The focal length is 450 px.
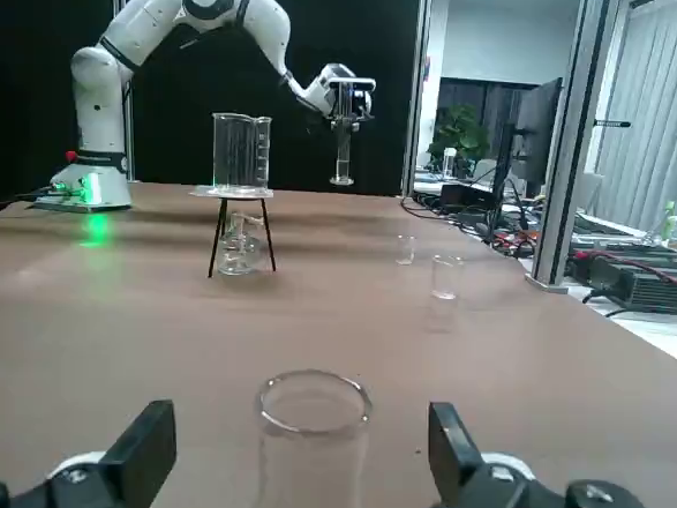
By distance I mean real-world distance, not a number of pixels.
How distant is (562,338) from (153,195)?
4.318ft

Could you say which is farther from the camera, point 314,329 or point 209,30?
point 209,30

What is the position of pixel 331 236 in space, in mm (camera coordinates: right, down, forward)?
(-17, -42, 1062)

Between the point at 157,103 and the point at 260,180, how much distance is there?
1279 mm

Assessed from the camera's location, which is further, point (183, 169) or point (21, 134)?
point (183, 169)

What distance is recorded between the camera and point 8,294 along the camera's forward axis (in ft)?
1.827

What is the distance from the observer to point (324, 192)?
74.47 inches

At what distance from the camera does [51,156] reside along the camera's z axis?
123.9 centimetres

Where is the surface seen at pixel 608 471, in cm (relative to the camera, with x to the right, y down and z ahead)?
(19.8, 16.0, 33.0)

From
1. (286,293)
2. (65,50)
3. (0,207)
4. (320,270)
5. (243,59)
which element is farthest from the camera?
(243,59)

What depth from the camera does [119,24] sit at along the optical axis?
1.052 metres

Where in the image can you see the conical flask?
(313, 445)

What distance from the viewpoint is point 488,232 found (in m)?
1.194

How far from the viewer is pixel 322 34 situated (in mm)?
1707

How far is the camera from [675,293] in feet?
2.266

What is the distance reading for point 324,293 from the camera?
662 millimetres

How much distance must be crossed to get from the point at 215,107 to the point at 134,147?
0.367 m

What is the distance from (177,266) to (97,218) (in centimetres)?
46.3
